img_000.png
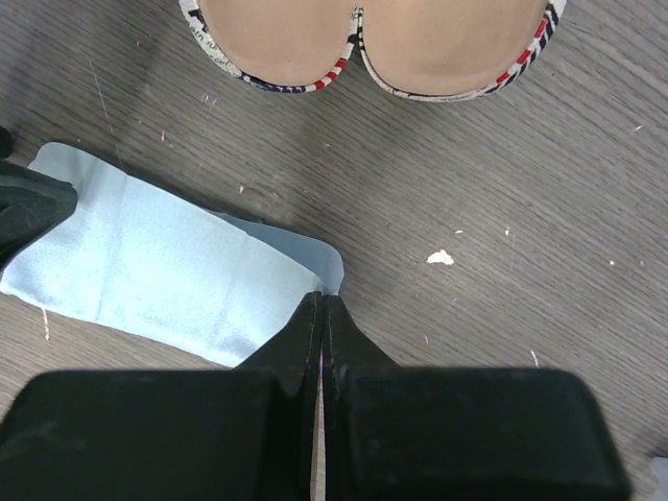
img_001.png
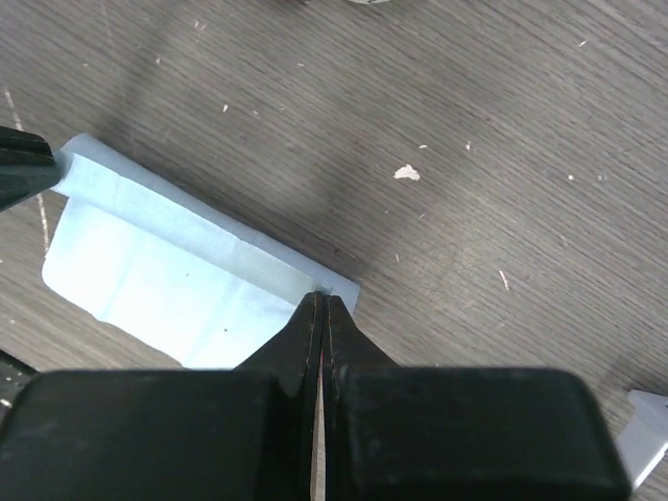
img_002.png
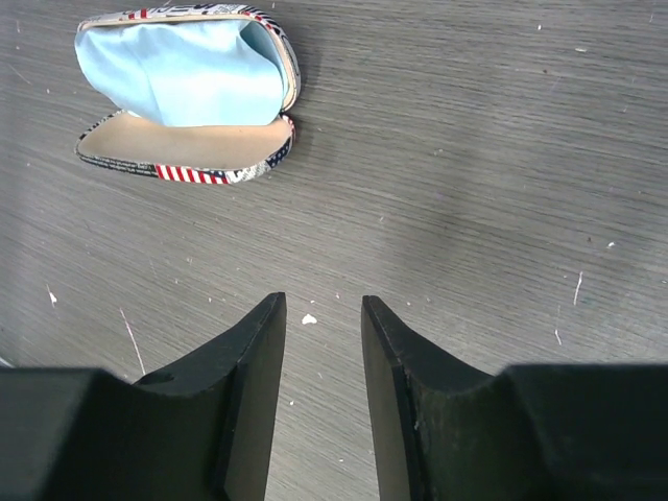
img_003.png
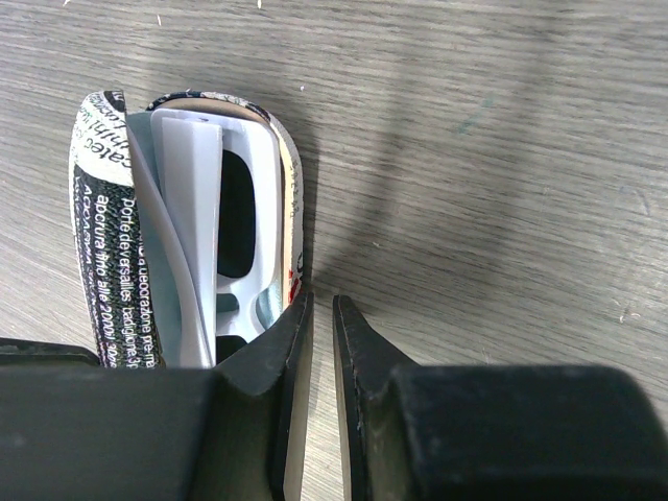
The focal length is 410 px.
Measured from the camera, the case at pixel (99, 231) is 0.104 meters away.
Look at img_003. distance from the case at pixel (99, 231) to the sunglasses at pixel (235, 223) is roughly 0.047 meters
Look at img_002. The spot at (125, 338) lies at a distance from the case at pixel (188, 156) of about 0.192 meters.
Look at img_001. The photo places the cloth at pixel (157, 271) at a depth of 0.195 meters.
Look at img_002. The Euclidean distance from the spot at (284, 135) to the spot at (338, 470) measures 0.219 meters.
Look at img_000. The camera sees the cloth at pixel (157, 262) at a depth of 0.166 meters.
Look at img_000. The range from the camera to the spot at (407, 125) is 0.147 meters.
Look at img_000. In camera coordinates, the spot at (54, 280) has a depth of 0.170 meters.
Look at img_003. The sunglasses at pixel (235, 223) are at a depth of 0.143 meters.
